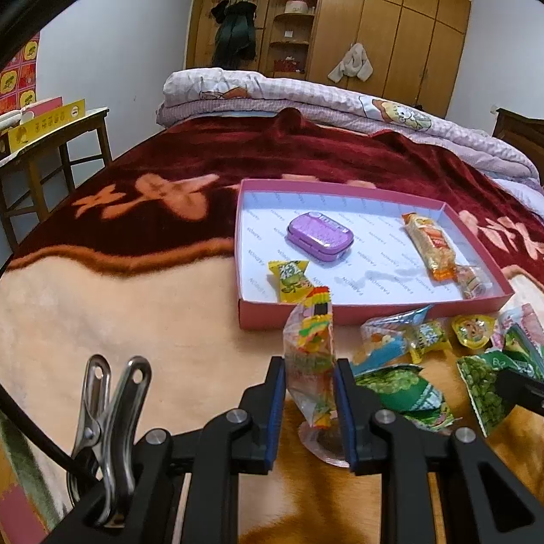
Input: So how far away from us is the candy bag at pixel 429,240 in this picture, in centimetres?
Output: 26.4 centimetres
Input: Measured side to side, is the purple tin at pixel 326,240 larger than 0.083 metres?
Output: no
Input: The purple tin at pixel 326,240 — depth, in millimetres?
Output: 234 millimetres
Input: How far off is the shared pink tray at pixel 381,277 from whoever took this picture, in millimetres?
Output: 241 millimetres
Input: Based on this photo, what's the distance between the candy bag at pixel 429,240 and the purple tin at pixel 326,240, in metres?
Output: 0.121 metres
